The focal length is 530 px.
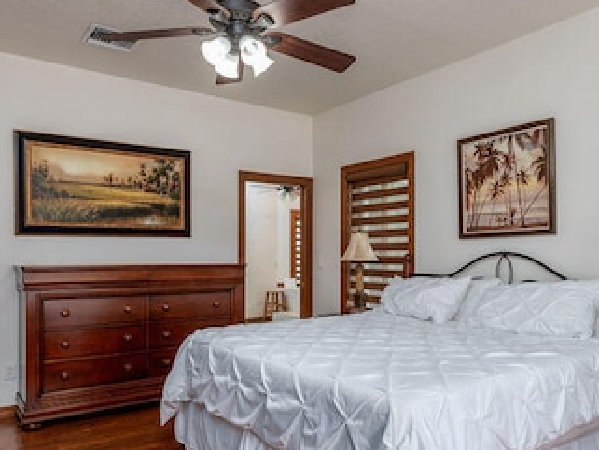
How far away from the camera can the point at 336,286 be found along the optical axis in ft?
17.8

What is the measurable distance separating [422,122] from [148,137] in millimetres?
2428

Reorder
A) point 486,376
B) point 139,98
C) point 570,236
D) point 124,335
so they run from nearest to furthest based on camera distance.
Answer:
point 486,376 < point 570,236 < point 124,335 < point 139,98

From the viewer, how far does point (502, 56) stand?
12.7 feet

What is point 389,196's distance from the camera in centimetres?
490

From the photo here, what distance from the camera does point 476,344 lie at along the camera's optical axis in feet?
8.92

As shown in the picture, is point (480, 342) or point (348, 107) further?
point (348, 107)

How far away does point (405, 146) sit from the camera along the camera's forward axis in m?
4.69

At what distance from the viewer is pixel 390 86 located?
4.87 m

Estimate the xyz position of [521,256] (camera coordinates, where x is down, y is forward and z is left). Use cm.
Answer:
(23, 369, -159)

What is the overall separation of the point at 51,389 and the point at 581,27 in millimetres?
4355

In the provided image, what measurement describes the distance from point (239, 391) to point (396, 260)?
2.54 meters

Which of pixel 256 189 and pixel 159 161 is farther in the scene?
pixel 256 189

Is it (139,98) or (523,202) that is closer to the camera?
(523,202)

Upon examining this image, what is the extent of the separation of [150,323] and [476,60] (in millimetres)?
3262

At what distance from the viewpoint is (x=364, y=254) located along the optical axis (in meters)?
4.55

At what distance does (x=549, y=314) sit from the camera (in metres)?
2.97

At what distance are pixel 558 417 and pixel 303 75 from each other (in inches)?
133

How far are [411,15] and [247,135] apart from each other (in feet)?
7.87

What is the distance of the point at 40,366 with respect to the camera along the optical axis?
3844 mm

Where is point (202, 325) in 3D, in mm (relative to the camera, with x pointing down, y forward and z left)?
(858, 4499, 802)

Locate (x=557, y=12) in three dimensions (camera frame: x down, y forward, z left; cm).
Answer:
(-134, 336, -164)

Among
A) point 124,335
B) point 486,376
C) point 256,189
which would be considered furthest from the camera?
point 256,189
